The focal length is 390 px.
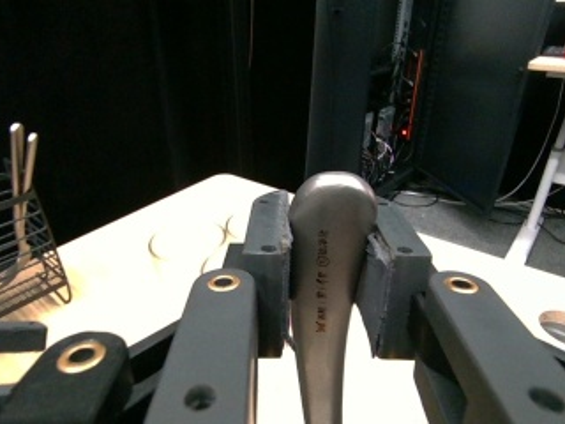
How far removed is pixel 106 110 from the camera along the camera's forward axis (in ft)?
3.979

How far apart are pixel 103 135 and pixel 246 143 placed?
0.540 metres

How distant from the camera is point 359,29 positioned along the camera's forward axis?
1377mm

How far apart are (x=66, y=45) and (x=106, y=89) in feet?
0.526

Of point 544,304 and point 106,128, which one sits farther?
point 106,128

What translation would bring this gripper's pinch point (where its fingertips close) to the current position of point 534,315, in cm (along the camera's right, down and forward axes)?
(23.9, 9.6, 26.2)

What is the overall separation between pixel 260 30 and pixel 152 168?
0.632 meters

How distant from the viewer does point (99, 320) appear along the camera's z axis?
0.387m

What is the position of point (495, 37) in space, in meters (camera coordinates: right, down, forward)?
(0.788, -0.644, 1.395)

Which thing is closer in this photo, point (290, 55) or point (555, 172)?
point (290, 55)

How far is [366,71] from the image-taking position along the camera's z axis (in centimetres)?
142.0

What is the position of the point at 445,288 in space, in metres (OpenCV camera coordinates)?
(0.030, 0.014, 0.070)

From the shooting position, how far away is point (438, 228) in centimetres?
170.7

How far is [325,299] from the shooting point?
0.094 metres

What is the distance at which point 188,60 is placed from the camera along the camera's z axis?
4.509 feet

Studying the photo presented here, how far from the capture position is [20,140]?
1.023 feet

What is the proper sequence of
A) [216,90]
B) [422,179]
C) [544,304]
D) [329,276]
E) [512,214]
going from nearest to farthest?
[329,276]
[544,304]
[216,90]
[512,214]
[422,179]

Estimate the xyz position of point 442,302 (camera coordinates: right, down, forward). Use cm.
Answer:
(2.8, 1.6, 6.6)

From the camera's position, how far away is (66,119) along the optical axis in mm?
1132

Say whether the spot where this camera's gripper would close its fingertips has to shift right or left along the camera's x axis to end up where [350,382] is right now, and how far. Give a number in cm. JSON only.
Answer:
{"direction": "right", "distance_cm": 4.6}

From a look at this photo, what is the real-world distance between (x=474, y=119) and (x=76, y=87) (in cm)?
146.4

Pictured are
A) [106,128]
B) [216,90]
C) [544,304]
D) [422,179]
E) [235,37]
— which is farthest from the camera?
[422,179]

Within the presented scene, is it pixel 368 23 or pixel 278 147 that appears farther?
pixel 278 147

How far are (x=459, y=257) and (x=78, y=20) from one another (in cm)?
115.9

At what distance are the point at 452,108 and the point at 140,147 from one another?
1.329 m

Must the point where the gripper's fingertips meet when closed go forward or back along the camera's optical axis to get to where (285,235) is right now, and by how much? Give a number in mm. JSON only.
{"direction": "back", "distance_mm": 30}

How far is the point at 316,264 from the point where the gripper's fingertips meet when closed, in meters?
0.023
